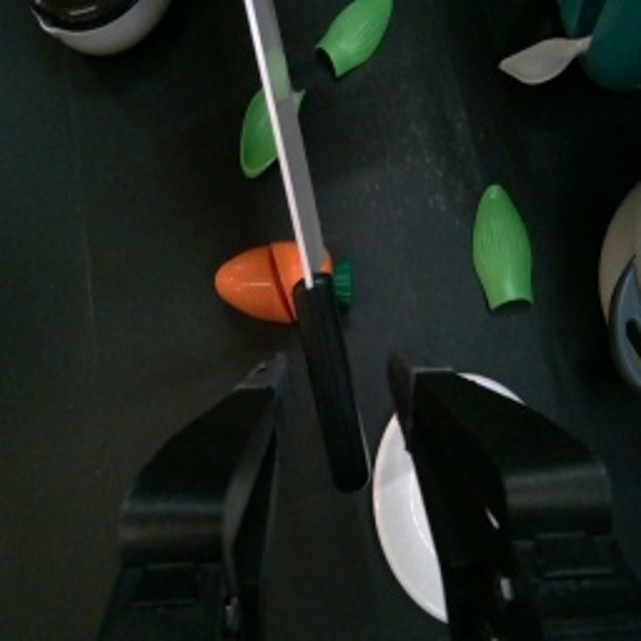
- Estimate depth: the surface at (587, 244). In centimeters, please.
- 23.4 centimeters
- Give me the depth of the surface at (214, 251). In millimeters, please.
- 280 millimeters
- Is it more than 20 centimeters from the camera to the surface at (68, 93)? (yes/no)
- yes
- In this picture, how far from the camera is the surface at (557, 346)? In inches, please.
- 8.9 inches
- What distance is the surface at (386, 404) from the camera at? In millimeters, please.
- 236 millimeters
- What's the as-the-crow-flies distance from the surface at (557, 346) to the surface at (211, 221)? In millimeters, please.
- 233 millimeters
